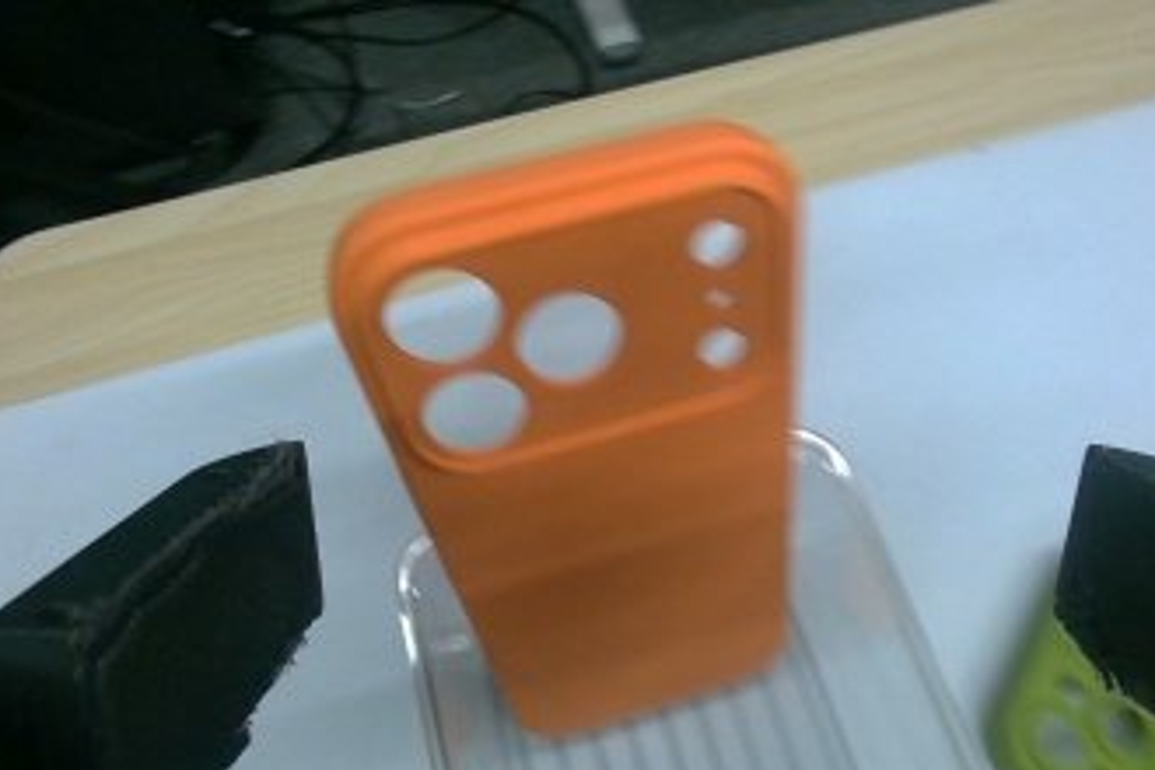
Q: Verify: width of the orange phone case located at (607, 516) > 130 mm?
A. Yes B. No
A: B.
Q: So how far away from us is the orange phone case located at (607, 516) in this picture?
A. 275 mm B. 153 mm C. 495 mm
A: B.
